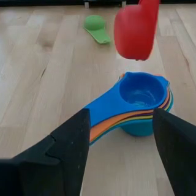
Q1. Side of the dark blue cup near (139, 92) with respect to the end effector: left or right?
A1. For alignment with the dark blue cup near (139, 92), the direction of travel is right.

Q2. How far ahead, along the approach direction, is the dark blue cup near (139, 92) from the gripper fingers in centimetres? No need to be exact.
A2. To be level with the dark blue cup near (139, 92), the gripper must still advance 18 cm.

